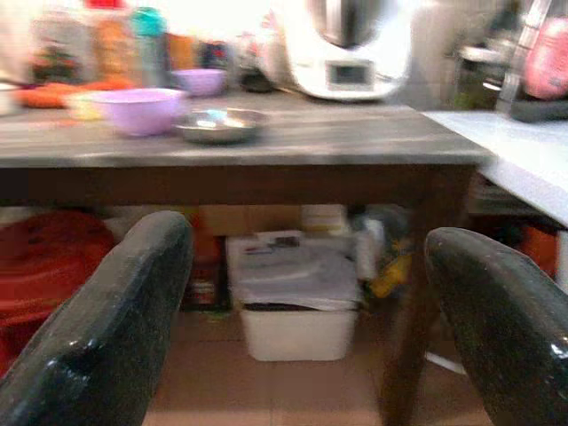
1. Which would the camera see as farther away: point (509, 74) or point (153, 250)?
Point (509, 74).
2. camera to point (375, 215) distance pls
118.3 cm.
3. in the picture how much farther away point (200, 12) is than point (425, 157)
54.2 cm.
